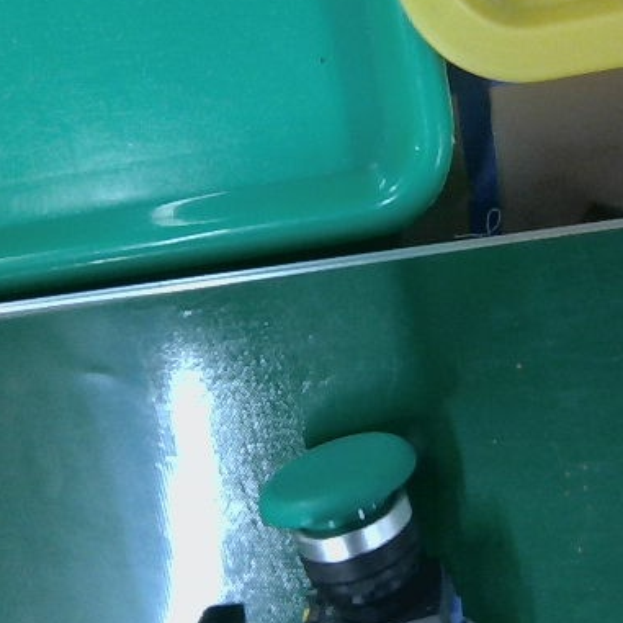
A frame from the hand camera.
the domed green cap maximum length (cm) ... 4.0
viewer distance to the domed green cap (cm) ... 17.7
